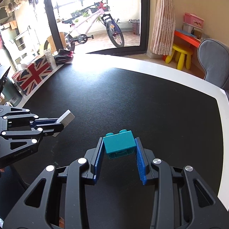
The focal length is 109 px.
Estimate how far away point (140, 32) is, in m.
1.080
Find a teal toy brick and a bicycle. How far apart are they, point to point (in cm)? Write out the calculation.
Teal toy brick: pixel (119, 143), depth ≈ 10.7 cm
Bicycle: pixel (82, 38), depth ≈ 117.6 cm
Offset in the image plane ≈ 118.5 cm
Depth offset = 117.6 - 10.7 = 106.9 cm
Distance = √(offset in the image plane² + depth offset²) = √(118.5² + 106.9²) = 159.6 cm
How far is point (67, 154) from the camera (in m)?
0.196
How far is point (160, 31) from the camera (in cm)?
84.1
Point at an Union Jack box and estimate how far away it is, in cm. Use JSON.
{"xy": [34, 72], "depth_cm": 31.7}
